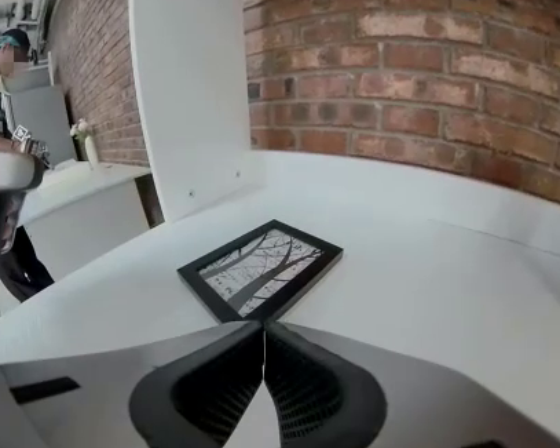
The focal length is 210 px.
Query: How much distance separates the camera from the spot at (227, 68), in mm?
Result: 343
Query: Which sits closer to the camera, the spot at (112, 313) or the spot at (244, 210), in this frame?
Result: spot at (112, 313)
Query: Find the depth of the spot at (117, 188). (Unit: mm)
Result: 690
Query: closer one? the spot at (368, 171) / the spot at (318, 339)
Result: spot at (318, 339)
